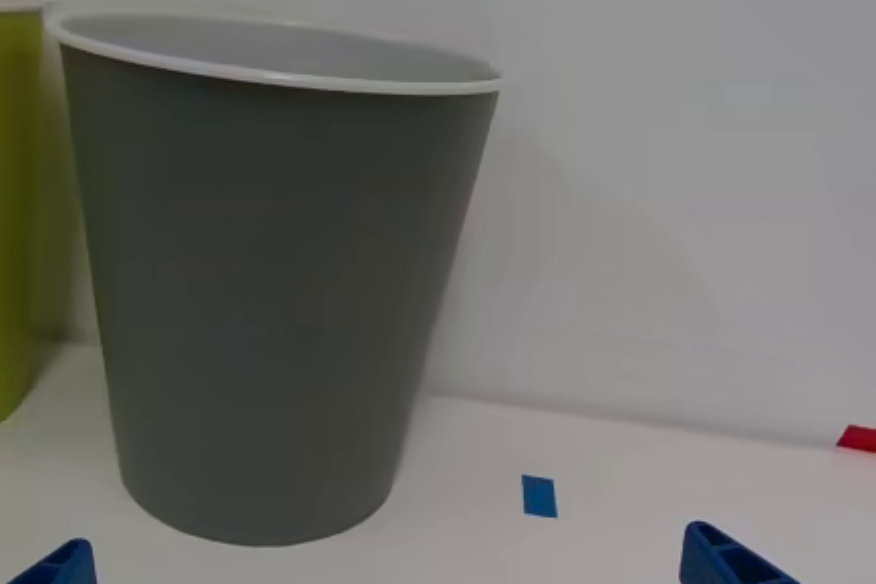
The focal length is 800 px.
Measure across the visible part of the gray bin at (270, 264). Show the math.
Physical size ≈ 28.6 cm
Opposite edges: (227, 541), (276, 24)
Size in the image = √((276 - 227)² + (541 - 24)²) = 519 px
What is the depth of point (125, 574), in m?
0.359
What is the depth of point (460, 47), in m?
0.463
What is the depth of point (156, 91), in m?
0.279
